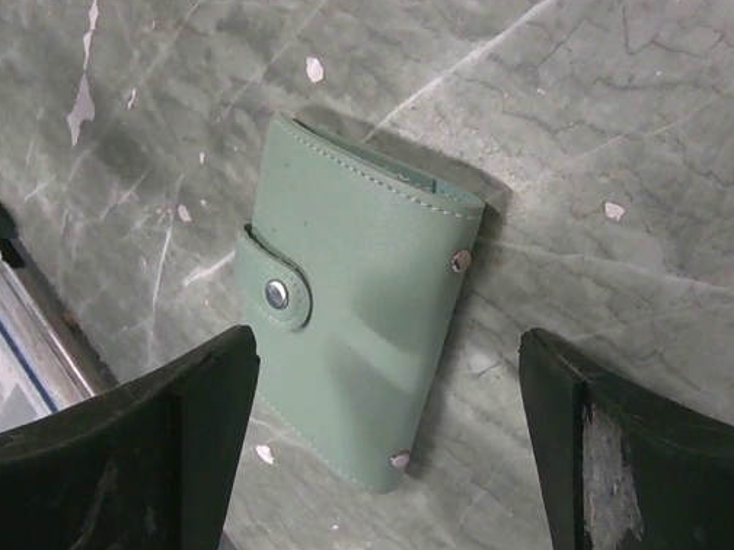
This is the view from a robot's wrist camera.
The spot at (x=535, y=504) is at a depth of 16.4 cm.
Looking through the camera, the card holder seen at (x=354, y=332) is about 17.1 cm away.
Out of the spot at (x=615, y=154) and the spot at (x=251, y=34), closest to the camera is the spot at (x=615, y=154).
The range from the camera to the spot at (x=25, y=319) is 39.0 cm.
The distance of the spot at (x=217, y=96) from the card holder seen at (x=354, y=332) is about 10.0 cm.
